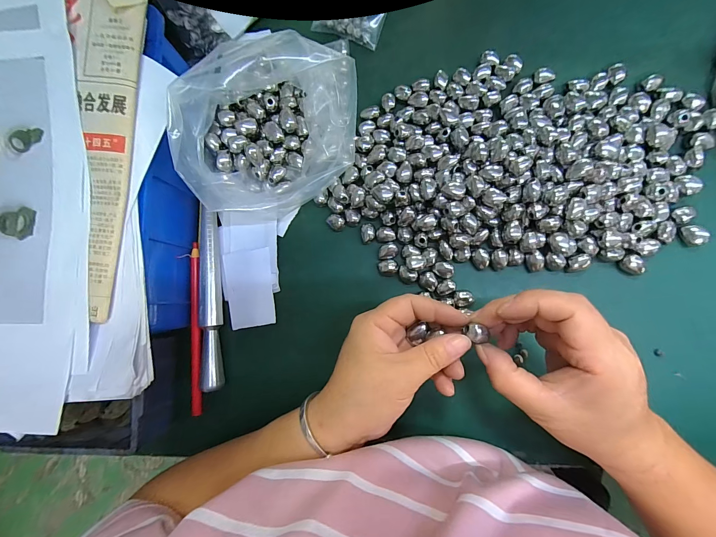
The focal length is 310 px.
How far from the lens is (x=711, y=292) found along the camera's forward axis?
0.265m

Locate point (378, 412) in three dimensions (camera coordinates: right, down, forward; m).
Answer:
(0.013, 0.092, 0.200)

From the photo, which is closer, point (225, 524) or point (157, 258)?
point (225, 524)

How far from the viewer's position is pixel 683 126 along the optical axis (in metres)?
0.275

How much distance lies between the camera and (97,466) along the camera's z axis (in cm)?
120.1

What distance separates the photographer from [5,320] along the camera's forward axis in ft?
0.775

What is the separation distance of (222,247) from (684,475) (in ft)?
1.267

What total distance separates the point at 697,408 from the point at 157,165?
19.64 inches

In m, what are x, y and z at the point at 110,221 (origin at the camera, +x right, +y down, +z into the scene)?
(-0.184, -0.035, 0.231)

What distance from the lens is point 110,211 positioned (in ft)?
0.763

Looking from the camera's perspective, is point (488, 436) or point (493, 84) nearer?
point (488, 436)

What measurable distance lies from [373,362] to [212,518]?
0.120 metres

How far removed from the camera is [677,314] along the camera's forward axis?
0.266 m

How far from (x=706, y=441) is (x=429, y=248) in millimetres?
273

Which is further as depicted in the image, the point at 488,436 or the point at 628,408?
the point at 488,436

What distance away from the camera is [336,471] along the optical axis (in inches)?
7.33

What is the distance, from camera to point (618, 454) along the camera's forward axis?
7.06 inches

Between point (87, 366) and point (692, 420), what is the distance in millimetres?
480

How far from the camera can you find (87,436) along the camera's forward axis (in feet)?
0.941

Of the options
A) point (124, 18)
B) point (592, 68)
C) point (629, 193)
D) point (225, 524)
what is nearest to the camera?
point (225, 524)

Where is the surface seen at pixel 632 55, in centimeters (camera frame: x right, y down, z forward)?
(26.7, -20.7, 30.1)

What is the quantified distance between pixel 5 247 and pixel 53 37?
16.1cm

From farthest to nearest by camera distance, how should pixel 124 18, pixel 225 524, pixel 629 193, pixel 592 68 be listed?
1. pixel 592 68
2. pixel 629 193
3. pixel 124 18
4. pixel 225 524
